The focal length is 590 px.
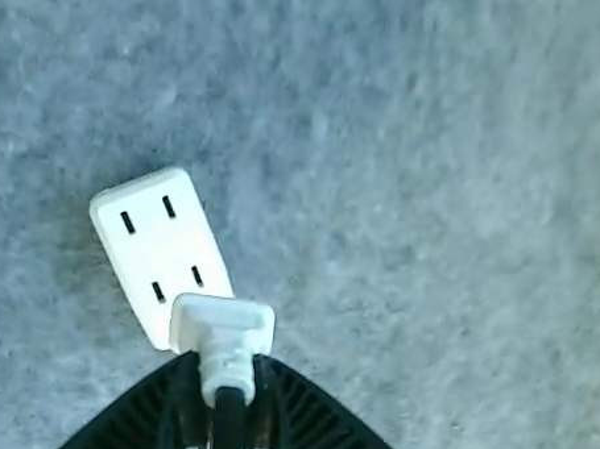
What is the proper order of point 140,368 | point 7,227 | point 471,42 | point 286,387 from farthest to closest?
point 471,42 → point 140,368 → point 7,227 → point 286,387

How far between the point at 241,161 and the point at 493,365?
13.2 centimetres

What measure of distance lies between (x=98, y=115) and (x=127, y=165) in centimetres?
1.6

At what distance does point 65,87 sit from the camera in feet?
0.560

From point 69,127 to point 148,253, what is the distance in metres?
0.044

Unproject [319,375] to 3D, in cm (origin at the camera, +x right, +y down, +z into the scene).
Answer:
(0.7, 5.5, 21.2)

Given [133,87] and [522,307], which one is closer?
[133,87]

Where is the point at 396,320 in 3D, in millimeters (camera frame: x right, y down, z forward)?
(36, 36, 220)

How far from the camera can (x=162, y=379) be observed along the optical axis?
0.107m

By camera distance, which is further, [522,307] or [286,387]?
[522,307]

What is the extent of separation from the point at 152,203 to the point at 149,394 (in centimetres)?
7.5

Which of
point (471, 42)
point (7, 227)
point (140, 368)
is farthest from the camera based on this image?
point (471, 42)

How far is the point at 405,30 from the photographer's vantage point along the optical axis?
21.0 cm

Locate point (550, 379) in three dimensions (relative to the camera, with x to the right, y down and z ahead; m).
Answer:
(0.104, 0.065, 0.251)

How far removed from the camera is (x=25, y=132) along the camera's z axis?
168 millimetres

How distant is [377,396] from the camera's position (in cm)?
22.2

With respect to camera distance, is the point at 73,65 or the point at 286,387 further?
the point at 73,65

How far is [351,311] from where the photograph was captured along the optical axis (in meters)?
0.213

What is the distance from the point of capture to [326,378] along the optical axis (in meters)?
0.213

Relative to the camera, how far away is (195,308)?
0.128 meters

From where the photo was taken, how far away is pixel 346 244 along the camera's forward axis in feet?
0.685

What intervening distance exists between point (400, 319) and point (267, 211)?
67 mm

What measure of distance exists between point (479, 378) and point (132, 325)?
13.8 centimetres
